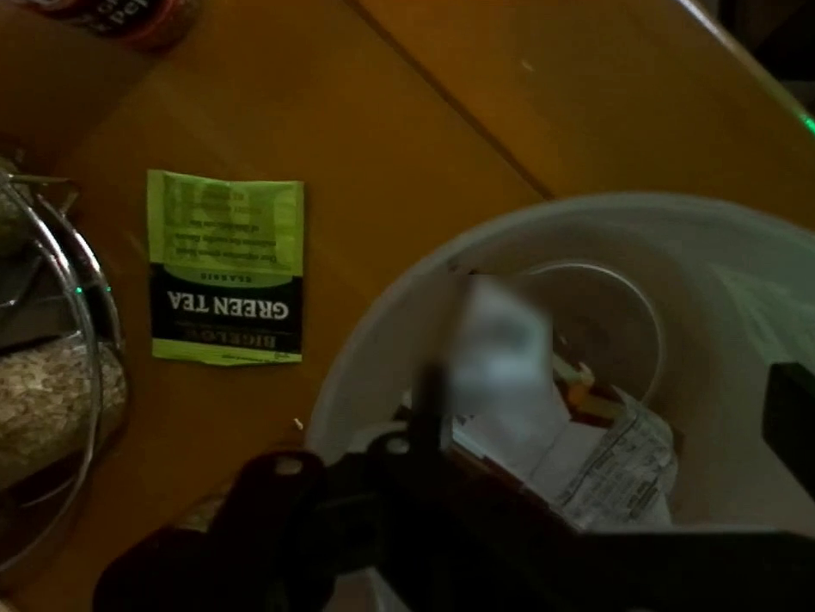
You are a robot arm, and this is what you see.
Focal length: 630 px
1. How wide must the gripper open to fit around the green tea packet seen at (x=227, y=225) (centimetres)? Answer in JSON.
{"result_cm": 6.5}
